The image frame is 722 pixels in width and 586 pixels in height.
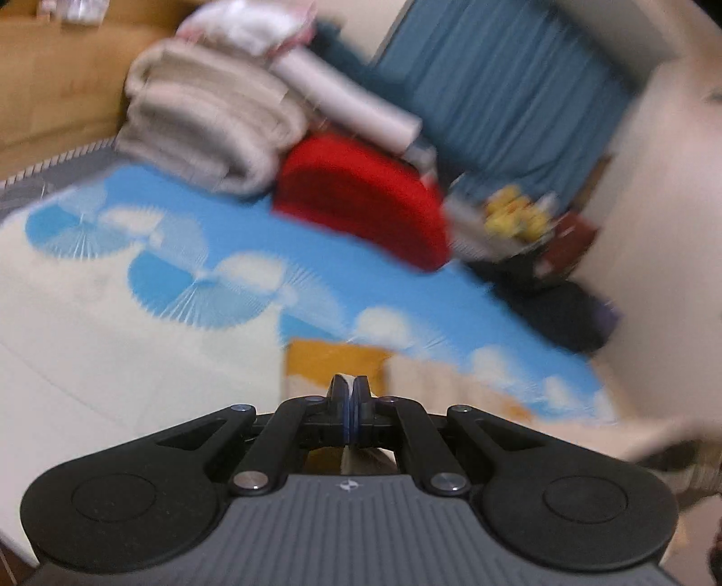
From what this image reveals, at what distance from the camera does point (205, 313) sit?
1.696 feet

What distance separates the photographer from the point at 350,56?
0.874 m

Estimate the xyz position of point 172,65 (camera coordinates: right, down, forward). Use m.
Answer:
(-0.535, -0.697, 0.703)

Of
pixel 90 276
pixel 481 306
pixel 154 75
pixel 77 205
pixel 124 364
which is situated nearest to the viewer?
pixel 124 364

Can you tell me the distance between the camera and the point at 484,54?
5.173 ft

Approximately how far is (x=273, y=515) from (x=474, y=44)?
2.358 meters

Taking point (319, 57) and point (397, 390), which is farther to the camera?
point (319, 57)

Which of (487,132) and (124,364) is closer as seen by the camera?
(124,364)

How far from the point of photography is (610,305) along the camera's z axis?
137.1 centimetres

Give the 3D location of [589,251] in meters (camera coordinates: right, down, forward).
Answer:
(1.285, -0.271, 1.490)

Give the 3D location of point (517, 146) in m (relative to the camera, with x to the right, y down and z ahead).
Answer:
(1.111, -1.044, 1.904)

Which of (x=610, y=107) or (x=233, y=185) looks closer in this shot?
(x=233, y=185)

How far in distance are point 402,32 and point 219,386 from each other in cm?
210.0

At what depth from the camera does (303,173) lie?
0.849 metres

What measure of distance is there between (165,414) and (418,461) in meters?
0.388

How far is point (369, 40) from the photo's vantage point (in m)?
1.065

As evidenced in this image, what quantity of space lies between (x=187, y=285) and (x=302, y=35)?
83.7 centimetres

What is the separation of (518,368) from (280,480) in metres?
0.933

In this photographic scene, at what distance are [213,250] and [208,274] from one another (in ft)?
0.291

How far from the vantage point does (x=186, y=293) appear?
53.0cm

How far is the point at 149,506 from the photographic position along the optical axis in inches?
1.76

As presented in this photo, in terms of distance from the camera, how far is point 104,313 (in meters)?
0.408

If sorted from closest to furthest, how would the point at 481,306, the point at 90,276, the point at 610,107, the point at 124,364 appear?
the point at 124,364 < the point at 90,276 < the point at 481,306 < the point at 610,107
